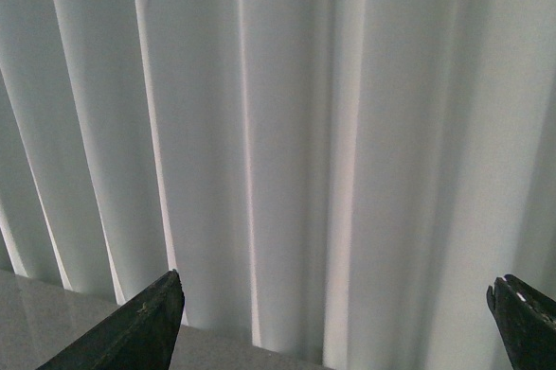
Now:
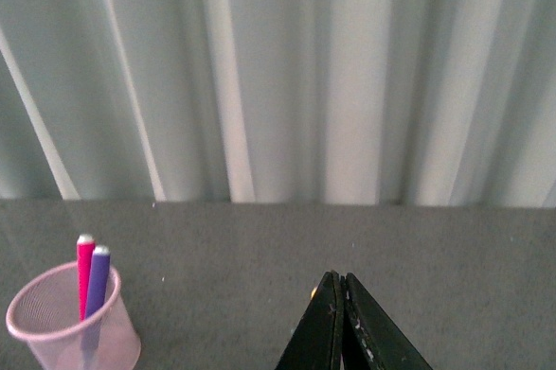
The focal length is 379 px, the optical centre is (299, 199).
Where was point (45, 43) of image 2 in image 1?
[196, 209]
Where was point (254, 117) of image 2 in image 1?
[358, 305]
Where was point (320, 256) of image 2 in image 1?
out of view
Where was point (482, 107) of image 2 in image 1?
out of view
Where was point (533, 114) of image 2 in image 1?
out of view
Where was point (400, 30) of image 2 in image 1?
[525, 254]
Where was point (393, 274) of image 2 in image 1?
out of view
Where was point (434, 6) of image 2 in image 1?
out of view
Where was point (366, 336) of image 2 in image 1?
on the gripper
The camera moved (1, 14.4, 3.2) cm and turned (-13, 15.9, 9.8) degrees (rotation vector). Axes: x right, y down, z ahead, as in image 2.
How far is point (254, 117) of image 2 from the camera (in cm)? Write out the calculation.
Same point in image 1: (358, 305)
Lens distortion: small
Corrected for the turn = (358, 305) rotated by (13, -15.9, -9.8) degrees = (261, 214)
Shift in y = 214 - 117 = 97 px
Pixels from centre = 214 - 199 = 15 px
Depth = (focal length * move down - pixels from centre * move ahead) / shift = (379 * 14.4 - 15 * 3.2) / 97 = (5457.6 - 48) / 97 = 5409.6 / 97 = 55.8 cm
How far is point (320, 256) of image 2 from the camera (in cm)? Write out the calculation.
Same point in image 1: out of view, so can't triangulate
Depth: about 52.9 cm
